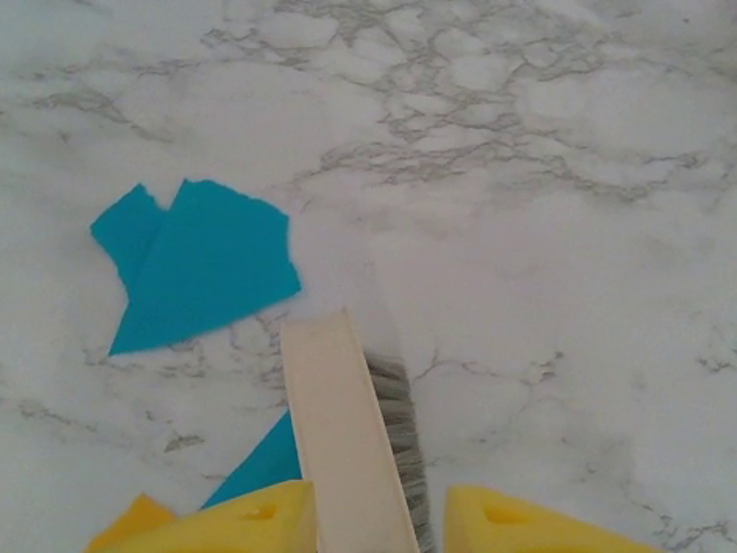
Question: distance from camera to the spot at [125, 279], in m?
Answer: Somewhere near 0.254m.

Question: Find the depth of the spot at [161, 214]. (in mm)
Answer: Looks like 266mm.

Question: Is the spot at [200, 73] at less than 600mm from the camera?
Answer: Yes

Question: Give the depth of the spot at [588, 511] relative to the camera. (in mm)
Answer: That's 240mm.

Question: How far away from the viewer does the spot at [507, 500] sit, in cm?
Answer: The camera is 8.4cm from the spot at [507, 500].

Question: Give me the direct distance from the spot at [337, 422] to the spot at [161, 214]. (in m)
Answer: Roughly 0.144m.

